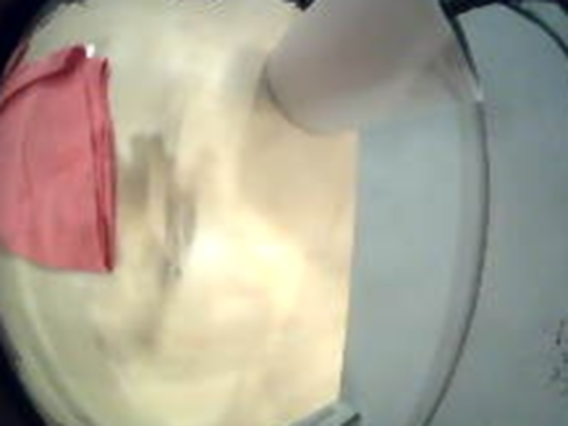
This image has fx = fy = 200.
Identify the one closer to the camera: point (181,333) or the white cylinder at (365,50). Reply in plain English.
The white cylinder at (365,50), by the look of it.
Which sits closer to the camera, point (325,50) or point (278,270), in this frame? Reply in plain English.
The nearer one is point (325,50).
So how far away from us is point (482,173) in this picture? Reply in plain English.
Its depth is about 39.6 cm.
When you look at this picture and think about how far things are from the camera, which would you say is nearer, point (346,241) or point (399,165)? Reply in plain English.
Point (346,241) is nearer the lens.
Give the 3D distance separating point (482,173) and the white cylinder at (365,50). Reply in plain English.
About 61.2 cm, straight-line.
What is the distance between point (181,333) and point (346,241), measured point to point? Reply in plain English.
Around 27.0 cm, point to point.
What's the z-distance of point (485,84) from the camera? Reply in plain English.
Approximately 34.2 cm.
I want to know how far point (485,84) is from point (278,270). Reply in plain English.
My estimate is 83.1 cm.
